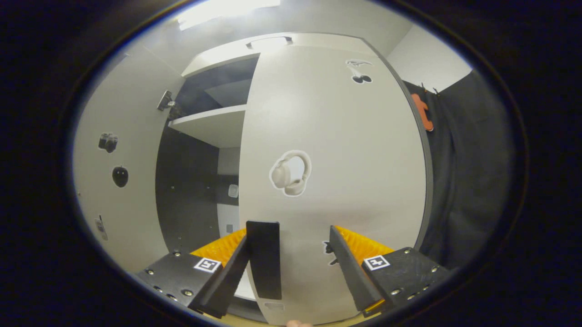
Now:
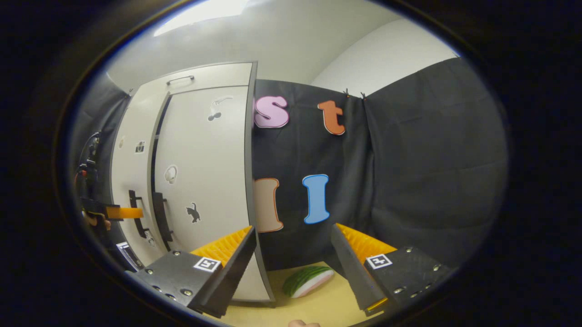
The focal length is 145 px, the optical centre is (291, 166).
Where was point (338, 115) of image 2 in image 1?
[425, 110]
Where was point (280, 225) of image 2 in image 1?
hidden
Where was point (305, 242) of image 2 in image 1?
hidden
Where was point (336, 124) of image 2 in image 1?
[426, 119]
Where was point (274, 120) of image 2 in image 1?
hidden
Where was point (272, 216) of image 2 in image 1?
hidden
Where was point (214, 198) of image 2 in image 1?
[385, 215]
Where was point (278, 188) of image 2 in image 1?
hidden
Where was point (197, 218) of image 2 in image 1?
hidden
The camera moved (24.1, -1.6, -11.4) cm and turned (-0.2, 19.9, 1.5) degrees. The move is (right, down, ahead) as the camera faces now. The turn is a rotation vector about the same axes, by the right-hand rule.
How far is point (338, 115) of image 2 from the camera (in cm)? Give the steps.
Same point in image 1: (425, 110)
Lens distortion: too large to triangulate
Depth ≈ 88.2 cm
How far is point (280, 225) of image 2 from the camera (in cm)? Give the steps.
Same point in image 1: hidden, so can't triangulate
Depth ≈ 73.7 cm
